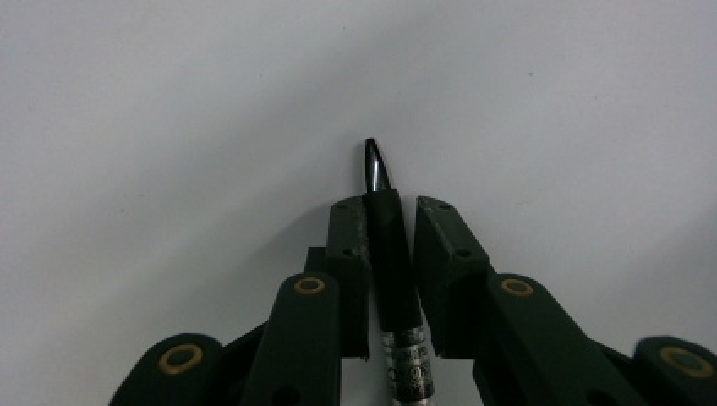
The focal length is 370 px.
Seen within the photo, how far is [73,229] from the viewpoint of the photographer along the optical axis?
0.116m

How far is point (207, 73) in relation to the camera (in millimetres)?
118

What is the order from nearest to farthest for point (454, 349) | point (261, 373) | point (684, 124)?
point (261, 373) → point (454, 349) → point (684, 124)

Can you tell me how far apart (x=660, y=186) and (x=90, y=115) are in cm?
17.9

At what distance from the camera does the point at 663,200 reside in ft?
0.351

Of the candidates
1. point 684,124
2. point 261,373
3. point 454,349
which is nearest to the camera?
point 261,373

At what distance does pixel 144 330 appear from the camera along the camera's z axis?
4.43 inches

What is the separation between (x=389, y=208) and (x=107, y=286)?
93 millimetres

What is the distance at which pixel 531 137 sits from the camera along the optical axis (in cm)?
11.0

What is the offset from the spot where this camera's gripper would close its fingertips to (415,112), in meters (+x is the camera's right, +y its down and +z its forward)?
(0.007, -0.034, 0.000)

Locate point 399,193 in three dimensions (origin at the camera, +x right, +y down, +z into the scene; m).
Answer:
(0.012, -0.002, 0.103)

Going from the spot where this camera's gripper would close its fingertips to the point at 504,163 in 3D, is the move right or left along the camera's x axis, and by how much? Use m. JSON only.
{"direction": "right", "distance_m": 0.034}

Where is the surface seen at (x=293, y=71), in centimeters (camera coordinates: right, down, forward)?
(-2.0, -4.1, 11.6)

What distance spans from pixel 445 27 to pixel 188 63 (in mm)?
83

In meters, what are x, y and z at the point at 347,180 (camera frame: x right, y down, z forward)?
(-0.003, -0.007, 0.112)

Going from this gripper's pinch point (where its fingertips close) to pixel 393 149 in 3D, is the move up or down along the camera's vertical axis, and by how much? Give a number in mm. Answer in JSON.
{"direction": "up", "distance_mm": 23}

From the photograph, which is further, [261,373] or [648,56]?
[648,56]

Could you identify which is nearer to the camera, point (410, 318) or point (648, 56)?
point (410, 318)

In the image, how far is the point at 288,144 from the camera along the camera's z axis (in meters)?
0.114

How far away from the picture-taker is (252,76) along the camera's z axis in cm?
11.7

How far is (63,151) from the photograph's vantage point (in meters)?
0.118

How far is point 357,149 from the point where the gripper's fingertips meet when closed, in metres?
0.025

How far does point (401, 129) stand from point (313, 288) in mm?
62

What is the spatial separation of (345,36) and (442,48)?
0.031m

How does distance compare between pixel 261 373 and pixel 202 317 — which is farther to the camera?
pixel 202 317

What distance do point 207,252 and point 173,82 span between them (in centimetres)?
5.6

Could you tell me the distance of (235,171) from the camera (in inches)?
4.51
